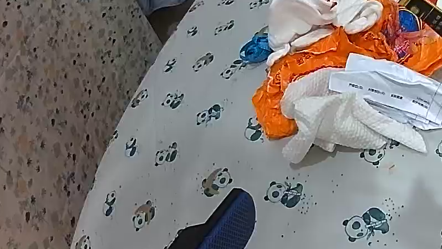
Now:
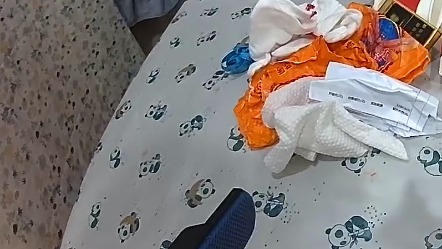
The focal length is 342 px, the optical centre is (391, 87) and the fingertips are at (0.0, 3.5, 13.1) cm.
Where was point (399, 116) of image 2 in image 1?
[418, 109]
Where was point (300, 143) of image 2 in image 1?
[319, 134]
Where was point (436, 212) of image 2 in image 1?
out of view
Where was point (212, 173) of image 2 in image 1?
[229, 163]
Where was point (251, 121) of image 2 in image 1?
[269, 111]
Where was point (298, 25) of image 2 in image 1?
[318, 15]
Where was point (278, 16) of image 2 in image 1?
[298, 7]
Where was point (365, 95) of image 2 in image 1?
[385, 88]
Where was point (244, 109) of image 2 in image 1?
[262, 100]
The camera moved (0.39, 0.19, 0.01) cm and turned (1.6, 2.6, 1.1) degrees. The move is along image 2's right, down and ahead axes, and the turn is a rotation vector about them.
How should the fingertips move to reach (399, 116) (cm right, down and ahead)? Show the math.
In image 1: (418, 109)
Lens distortion: small
With the camera's turn undone = (418, 109) rotated by (-1.6, -2.6, -1.1) degrees = (403, 118)
Parallax in x = 403 - 399 = 4 px, too small to triangulate
Estimated depth ≈ 30.5 cm
Right of the camera = (x - centre x) × depth / focal length = (399 - 391) × 30.5 / 342 = 0.7 cm
Down from the camera = (y - centre y) × depth / focal length = (116 - 87) × 30.5 / 342 = 2.6 cm
From the fingertips = (right, down, depth) - fingertips = (0.7, 2.6, 30.5) - (0.0, 3.5, 13.1) = (0.7, -0.9, 17.4) cm
Between the fingers? no
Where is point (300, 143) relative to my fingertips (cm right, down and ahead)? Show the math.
In image 1: (319, 134)
Lens distortion: small
With the camera's turn undone = (319, 134) rotated by (-1.6, -2.6, -1.1) degrees = (303, 146)
Parallax in x = 303 - 300 = 3 px, too small to triangulate
Estimated depth ≈ 28.1 cm
Right of the camera ≈ -7.7 cm
Down from the camera ≈ 4.7 cm
From the fingertips = (right, down, depth) - fingertips = (-7.7, 4.7, 28.1) - (0.0, 3.5, 13.1) = (-7.7, 1.2, 15.0) cm
Between the fingers? no
